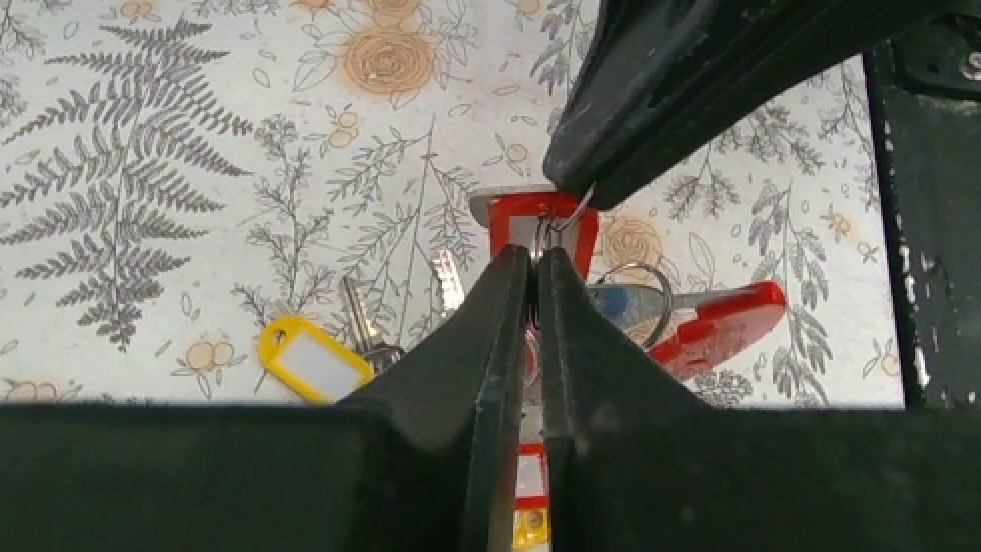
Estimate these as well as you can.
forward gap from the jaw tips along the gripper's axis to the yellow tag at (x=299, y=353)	5 centimeters
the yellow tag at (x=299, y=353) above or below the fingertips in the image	Below
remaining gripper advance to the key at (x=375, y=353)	5 centimeters
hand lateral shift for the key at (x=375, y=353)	Left: 6 centimeters
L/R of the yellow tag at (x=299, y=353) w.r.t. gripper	Left
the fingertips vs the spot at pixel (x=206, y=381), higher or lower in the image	Higher
